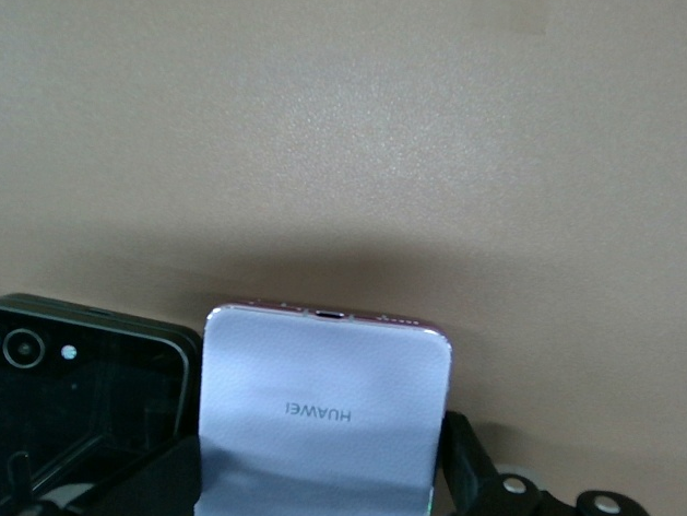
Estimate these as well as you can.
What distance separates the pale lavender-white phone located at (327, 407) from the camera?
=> 124 millimeters
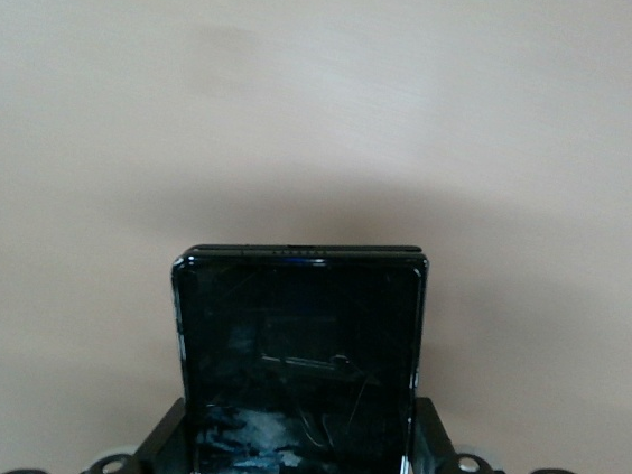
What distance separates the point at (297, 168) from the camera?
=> 192 millimeters
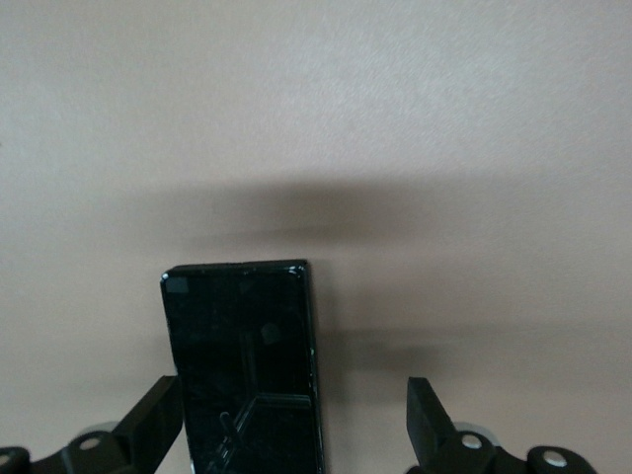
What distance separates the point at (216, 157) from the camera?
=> 173 millimeters
